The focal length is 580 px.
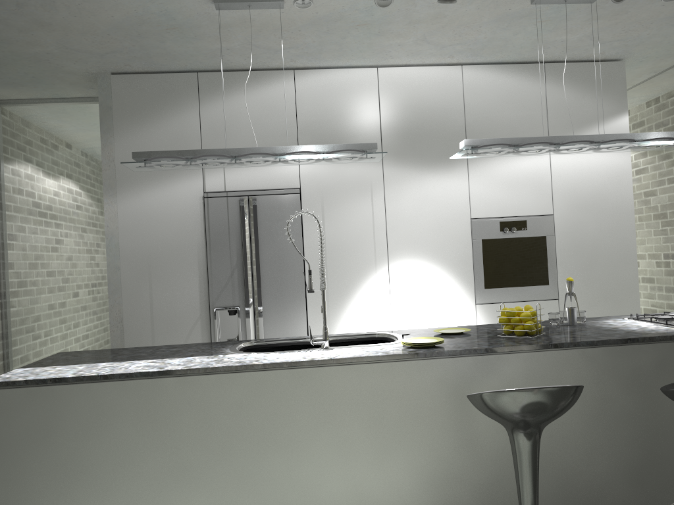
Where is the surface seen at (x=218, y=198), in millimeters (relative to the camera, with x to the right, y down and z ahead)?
(-926, -418, 4552)

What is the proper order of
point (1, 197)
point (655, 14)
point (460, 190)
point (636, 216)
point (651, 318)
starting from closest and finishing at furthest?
1. point (651, 318)
2. point (655, 14)
3. point (460, 190)
4. point (1, 197)
5. point (636, 216)

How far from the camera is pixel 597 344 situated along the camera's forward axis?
285cm

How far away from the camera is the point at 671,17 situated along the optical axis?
4053 millimetres

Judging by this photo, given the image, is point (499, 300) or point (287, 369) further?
point (499, 300)

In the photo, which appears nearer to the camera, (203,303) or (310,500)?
(310,500)

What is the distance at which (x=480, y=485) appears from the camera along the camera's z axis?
2793mm

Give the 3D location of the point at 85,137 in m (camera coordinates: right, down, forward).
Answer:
(-2.22, -1.02, 5.15)

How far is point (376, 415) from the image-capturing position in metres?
2.76

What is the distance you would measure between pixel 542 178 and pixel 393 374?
2765 millimetres

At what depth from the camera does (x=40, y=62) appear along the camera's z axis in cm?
426

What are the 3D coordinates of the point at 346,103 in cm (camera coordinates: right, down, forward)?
(8, -120, 469)

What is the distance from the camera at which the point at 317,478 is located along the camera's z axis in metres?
2.73

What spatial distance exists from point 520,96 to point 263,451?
11.7 feet

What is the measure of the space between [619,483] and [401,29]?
3.05 metres

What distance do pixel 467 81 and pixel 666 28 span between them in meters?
1.45

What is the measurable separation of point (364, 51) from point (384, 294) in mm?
1880

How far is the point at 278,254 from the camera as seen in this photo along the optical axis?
4582mm

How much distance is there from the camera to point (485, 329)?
3499mm

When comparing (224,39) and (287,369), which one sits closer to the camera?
(287,369)

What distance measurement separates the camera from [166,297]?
454 centimetres

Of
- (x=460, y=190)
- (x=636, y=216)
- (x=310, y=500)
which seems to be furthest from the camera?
(x=636, y=216)

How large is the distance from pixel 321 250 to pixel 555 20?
2.41m
